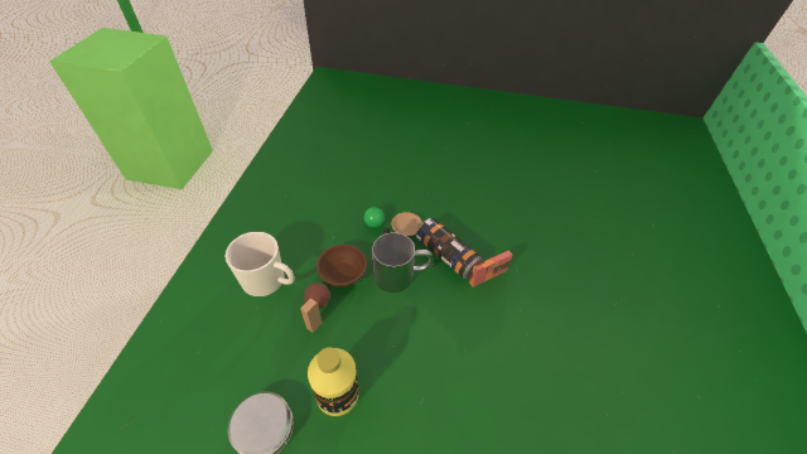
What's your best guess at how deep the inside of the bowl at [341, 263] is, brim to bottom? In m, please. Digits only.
0.028
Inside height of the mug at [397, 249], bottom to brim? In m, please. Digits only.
0.077
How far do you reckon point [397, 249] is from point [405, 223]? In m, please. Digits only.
0.103
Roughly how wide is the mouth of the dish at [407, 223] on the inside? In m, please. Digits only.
0.059
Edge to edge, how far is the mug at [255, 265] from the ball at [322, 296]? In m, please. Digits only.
0.027
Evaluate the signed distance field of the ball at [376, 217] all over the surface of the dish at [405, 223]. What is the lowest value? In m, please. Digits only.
0.016
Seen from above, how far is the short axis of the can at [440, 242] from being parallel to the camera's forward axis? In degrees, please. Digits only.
48
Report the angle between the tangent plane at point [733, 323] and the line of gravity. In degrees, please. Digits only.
90
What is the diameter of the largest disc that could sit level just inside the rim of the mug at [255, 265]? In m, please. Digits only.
0.080
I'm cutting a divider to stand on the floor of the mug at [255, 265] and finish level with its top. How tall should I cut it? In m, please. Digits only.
0.079
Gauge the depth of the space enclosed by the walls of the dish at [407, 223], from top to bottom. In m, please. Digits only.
0.010
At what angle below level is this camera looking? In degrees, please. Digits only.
49
